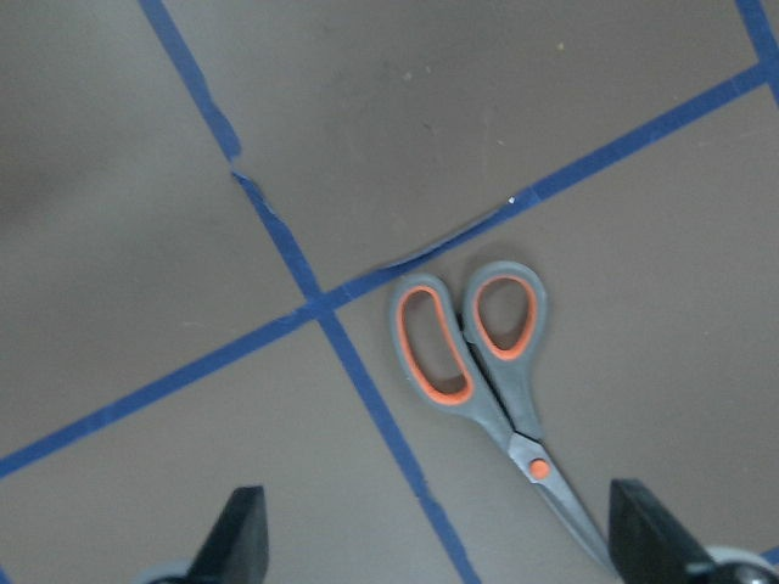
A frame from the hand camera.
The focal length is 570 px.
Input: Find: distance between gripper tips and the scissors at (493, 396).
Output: about 5.1 inches
